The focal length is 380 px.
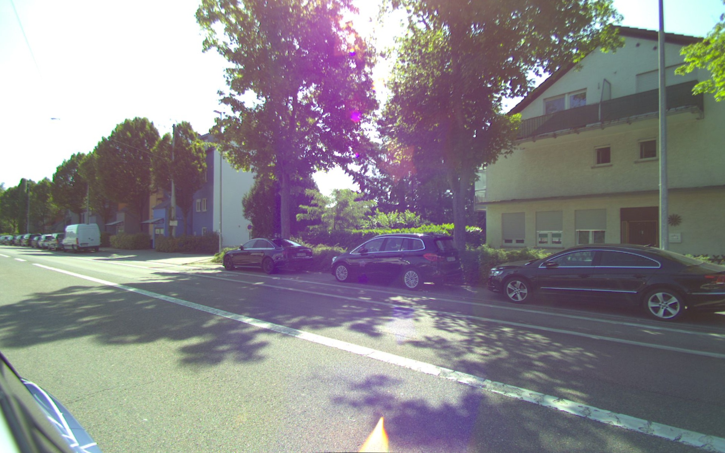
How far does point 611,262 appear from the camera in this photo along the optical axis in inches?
303

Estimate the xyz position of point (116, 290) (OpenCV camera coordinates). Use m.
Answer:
(-6.12, 1.62, 9.57)

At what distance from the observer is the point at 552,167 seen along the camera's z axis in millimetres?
18116

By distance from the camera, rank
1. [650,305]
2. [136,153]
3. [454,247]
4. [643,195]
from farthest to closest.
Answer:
[136,153] → [643,195] → [454,247] → [650,305]

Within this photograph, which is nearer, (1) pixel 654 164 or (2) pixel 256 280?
(2) pixel 256 280

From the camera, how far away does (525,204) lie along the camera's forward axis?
1891 cm

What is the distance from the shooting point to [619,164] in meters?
16.0

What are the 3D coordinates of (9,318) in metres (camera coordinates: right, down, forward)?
(-6.03, 1.57, 6.54)

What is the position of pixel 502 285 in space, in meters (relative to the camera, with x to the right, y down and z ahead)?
(3.53, 1.42, 9.15)

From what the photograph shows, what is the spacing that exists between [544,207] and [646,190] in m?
4.46

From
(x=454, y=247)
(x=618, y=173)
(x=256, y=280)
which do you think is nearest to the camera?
(x=454, y=247)

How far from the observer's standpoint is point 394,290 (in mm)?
11132

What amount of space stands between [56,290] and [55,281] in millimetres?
2647

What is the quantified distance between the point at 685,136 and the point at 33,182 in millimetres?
96105

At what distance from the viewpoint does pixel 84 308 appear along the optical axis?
7317 millimetres

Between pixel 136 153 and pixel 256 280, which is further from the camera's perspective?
pixel 136 153

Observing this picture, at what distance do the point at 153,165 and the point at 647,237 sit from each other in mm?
34283

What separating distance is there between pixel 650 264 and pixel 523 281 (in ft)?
7.92

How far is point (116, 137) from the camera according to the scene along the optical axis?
3768 cm

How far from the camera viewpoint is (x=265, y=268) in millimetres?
15360

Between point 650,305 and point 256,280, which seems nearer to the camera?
point 650,305

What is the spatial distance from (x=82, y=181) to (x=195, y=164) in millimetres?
32431

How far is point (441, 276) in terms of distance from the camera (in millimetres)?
10336
